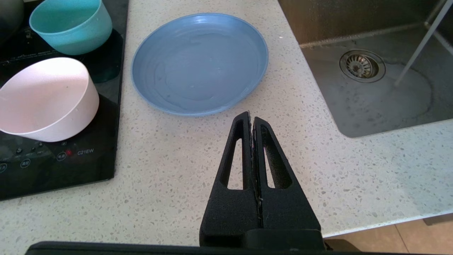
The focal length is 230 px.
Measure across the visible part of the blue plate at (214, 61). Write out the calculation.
True span ≈ 19.6 cm
Endpoints: (132, 78), (267, 51)
Apparent span = √((267 − 132)² + (78 − 51)²) = 138 px
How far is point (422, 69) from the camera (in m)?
0.601
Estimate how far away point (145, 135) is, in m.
0.305
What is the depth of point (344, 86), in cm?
59.8
